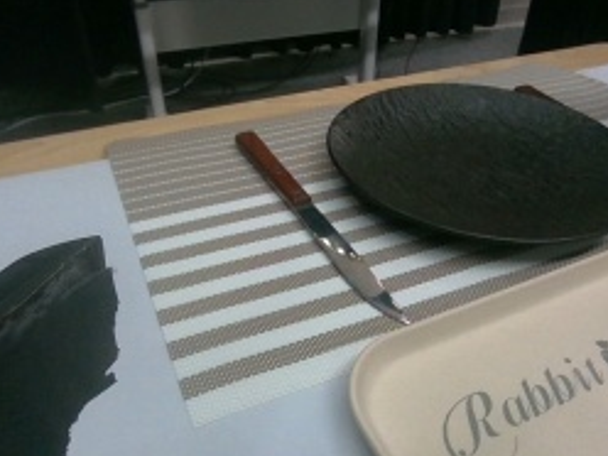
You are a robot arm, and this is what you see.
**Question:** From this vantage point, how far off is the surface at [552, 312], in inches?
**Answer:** 10.2 in

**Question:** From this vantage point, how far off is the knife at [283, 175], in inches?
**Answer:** 13.8 in

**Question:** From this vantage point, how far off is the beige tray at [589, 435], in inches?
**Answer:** 8.1 in

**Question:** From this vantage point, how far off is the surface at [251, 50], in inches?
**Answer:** 88.8 in

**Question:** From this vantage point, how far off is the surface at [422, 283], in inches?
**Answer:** 11.0 in

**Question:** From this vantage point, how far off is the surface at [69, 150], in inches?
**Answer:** 17.0 in

